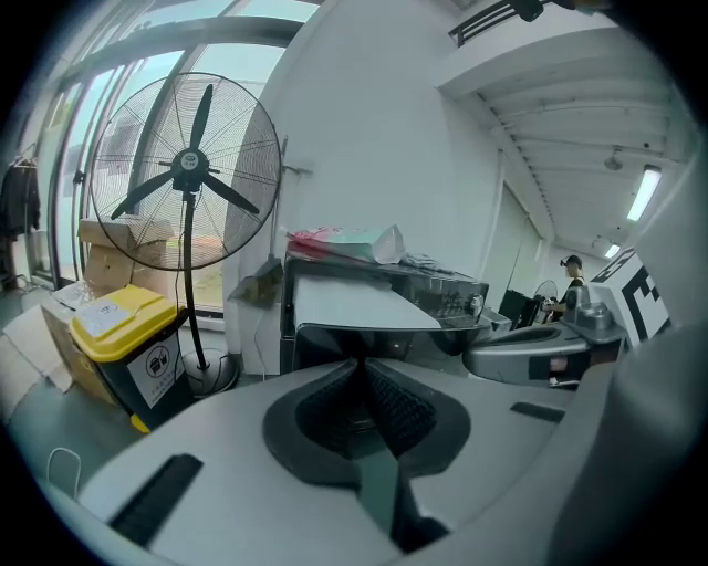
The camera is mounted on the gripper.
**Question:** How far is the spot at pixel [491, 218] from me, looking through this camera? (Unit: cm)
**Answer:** Depth: 151.1 cm.

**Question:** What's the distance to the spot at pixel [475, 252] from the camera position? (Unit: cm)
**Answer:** 153.4 cm.

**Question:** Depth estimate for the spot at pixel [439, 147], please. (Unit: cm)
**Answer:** Around 100.4 cm.

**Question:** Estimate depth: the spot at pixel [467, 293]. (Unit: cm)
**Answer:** Around 38.6 cm.

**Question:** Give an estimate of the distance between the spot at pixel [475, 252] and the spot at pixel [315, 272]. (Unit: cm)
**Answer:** They're about 186.6 cm apart.

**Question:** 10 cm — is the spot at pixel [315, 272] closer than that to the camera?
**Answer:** nope

